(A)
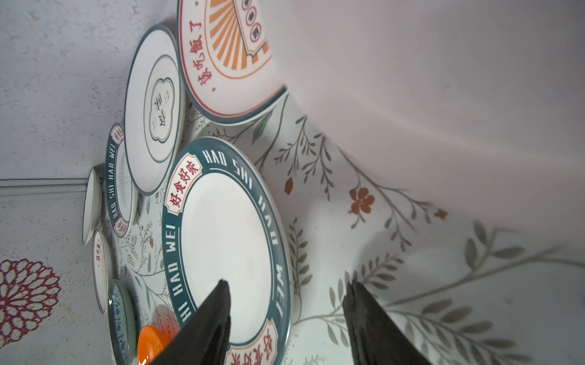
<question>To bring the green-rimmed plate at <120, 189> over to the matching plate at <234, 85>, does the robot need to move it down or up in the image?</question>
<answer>up</answer>
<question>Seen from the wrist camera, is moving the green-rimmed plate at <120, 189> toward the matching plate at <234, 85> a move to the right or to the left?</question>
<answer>right</answer>
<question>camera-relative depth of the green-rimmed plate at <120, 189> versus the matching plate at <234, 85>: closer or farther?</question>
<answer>farther</answer>
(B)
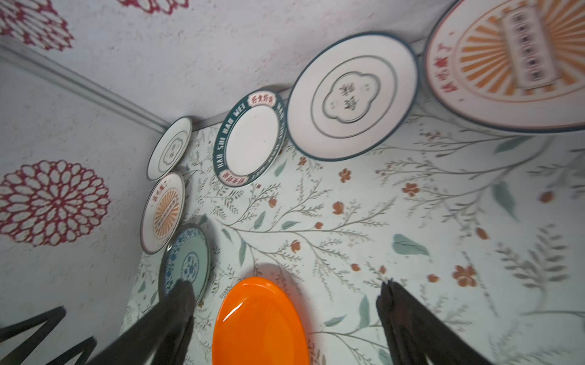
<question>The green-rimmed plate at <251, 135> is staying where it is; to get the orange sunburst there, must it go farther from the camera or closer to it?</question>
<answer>farther</answer>
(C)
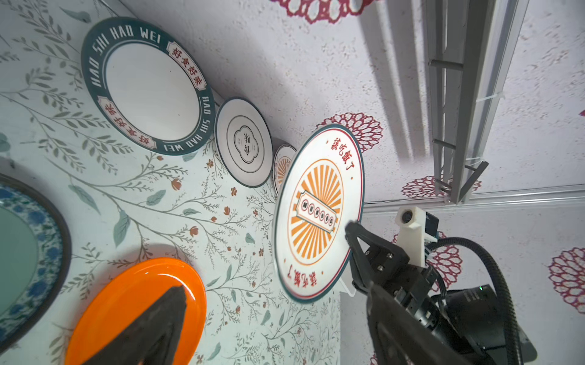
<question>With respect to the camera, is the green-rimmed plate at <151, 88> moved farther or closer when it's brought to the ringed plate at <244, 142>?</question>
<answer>farther</answer>
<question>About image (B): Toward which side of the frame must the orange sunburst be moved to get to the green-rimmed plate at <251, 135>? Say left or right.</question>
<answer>left</answer>
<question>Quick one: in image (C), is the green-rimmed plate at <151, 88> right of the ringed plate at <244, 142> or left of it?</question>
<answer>left</answer>
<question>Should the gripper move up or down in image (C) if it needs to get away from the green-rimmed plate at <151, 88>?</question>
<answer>down</answer>
